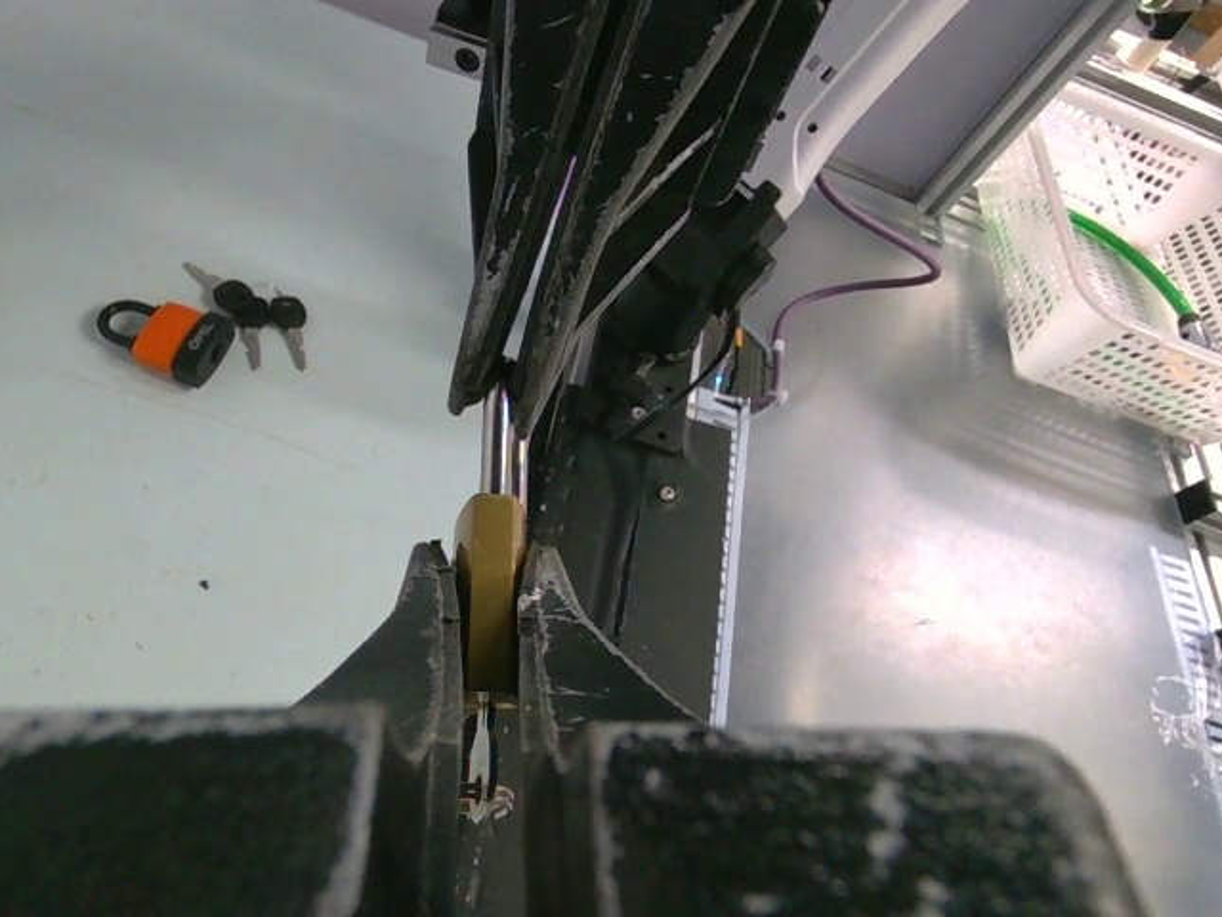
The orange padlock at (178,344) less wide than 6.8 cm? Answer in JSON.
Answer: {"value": true}
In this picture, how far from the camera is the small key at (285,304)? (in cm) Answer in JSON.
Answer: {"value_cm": 51}
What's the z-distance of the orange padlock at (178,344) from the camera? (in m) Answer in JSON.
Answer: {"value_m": 0.46}
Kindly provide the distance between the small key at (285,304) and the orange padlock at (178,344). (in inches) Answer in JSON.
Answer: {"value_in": 3}
